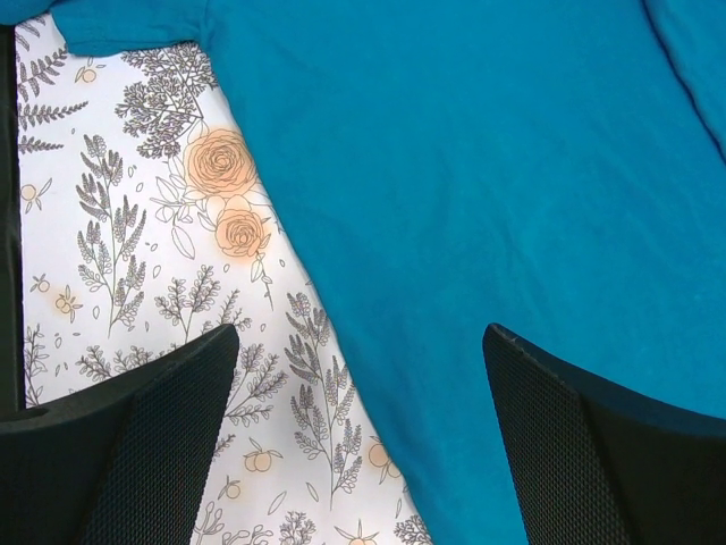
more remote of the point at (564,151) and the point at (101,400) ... the point at (564,151)
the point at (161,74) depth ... 25 cm
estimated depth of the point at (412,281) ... 24 cm
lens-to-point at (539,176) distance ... 26 cm
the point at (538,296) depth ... 25 cm
